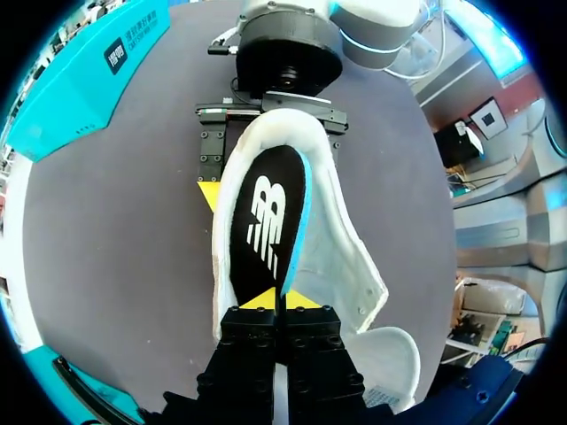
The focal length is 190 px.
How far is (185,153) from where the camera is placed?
185 millimetres

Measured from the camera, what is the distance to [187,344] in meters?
0.153

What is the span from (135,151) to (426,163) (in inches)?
18.94

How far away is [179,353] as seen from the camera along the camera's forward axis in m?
0.148

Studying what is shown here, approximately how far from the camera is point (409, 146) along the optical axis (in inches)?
10.64

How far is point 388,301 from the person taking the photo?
21.3 cm

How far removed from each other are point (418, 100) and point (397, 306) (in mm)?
1921

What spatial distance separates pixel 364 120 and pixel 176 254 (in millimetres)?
320

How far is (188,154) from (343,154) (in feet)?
0.633

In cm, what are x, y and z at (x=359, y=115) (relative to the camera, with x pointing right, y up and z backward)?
(12.5, 16.3, -25.1)

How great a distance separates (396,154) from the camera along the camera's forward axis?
0.256m

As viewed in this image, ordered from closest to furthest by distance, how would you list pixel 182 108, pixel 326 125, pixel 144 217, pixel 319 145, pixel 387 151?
1. pixel 319 145
2. pixel 326 125
3. pixel 144 217
4. pixel 182 108
5. pixel 387 151

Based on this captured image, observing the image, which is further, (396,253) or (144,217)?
(396,253)

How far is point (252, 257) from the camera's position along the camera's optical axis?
0.115 m

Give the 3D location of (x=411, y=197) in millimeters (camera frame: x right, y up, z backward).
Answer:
(209, 32, -249)

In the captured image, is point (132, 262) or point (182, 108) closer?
point (132, 262)

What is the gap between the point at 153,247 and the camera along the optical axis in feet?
0.537
